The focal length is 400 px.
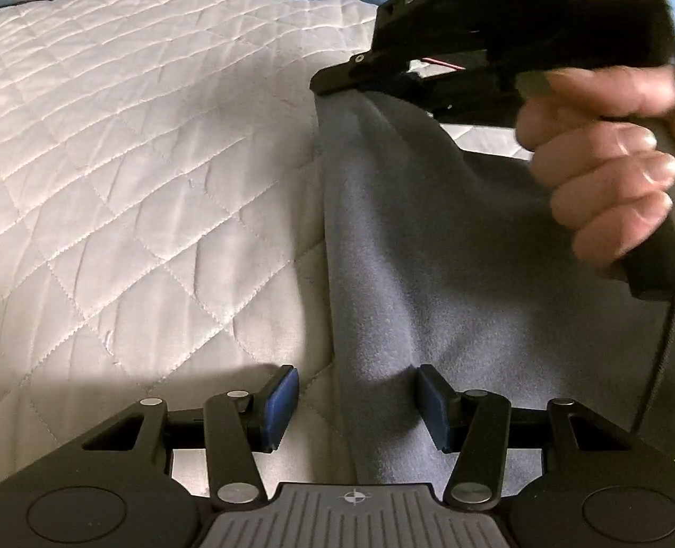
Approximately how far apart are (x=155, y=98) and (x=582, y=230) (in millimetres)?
273

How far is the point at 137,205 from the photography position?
194 mm

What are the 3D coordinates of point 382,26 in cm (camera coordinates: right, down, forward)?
(2.0, -11.3, 15.5)

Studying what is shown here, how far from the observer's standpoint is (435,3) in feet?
0.433

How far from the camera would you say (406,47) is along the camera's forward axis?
0.542ft

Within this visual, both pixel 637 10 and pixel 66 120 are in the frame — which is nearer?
pixel 637 10

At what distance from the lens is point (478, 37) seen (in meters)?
0.144

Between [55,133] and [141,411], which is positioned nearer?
[141,411]

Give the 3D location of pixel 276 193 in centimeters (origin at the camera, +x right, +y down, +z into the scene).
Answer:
(-3.4, -4.5, 21.6)

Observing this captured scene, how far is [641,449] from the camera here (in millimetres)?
59

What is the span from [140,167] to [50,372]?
0.127m

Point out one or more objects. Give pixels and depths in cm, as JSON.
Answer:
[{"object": "white quilted bed", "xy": [118, 166], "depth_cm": 20.5}, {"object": "grey cloth", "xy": [463, 267], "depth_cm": 17.4}]

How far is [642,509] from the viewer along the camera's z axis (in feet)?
0.143

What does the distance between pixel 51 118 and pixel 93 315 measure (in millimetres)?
174

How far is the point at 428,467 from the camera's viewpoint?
134 mm

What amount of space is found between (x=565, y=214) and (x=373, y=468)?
0.383 feet

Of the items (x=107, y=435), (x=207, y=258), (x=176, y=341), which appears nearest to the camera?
(x=107, y=435)

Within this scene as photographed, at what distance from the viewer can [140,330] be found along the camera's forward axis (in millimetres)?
159
